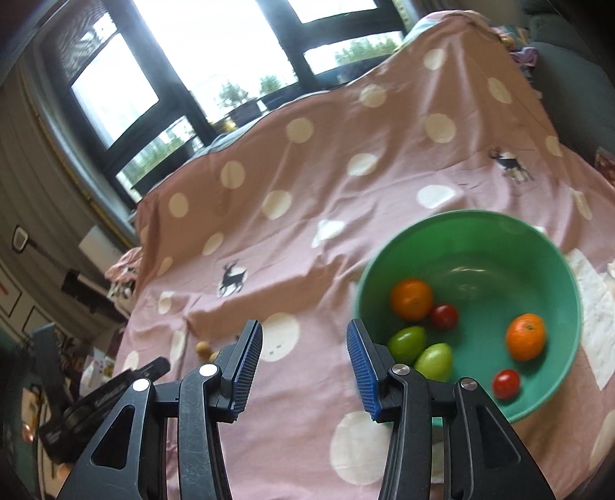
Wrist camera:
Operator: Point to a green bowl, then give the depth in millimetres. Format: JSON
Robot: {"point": [500, 239], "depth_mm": 185}
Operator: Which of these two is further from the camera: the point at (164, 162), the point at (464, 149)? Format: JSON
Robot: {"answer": "point at (164, 162)"}
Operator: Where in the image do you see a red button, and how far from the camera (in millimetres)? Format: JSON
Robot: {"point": null, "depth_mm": null}
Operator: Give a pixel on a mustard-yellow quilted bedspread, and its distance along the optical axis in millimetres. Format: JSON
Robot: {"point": null, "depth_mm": null}
